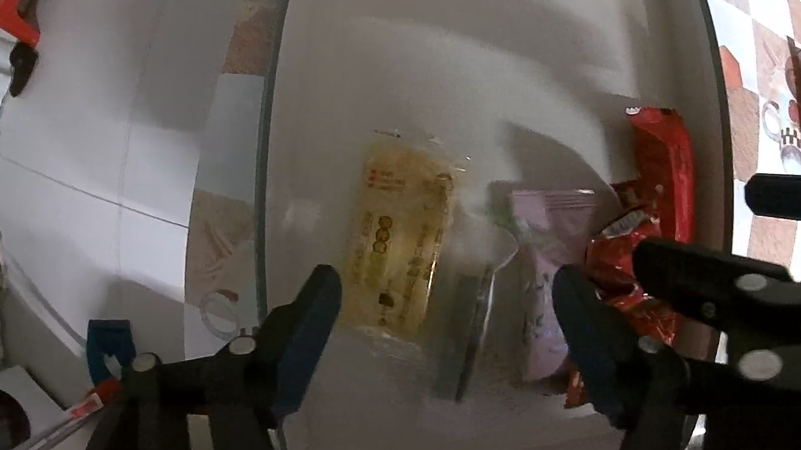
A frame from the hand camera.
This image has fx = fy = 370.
Q: Tracing a straight line with your finger from the yellow packet at pixel x=399, y=220 toward the lilac packet at pixel x=553, y=223, do you move left or right?
A: right
Q: If this photo were flipped left to right, would the lilac packet at pixel x=553, y=223 appear to the left or right of the yellow packet at pixel x=399, y=220?
A: left
